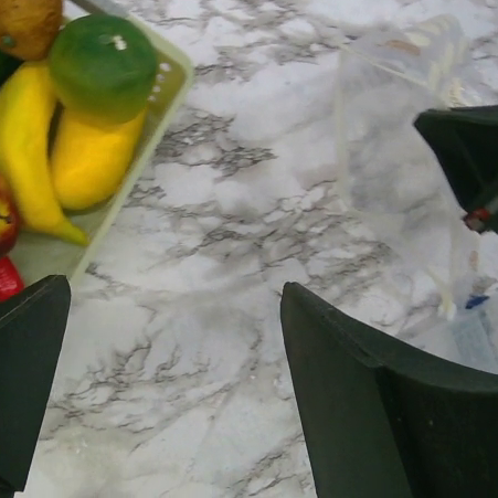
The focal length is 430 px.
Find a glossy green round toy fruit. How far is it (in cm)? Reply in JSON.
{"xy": [104, 62], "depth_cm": 27.1}
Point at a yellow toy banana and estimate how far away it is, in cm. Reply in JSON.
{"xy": [16, 136], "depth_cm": 28.7}
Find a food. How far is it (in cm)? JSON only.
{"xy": [18, 3], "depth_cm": 26.6}
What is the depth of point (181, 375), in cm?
37.1
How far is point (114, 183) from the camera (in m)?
0.331
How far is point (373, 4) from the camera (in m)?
0.496
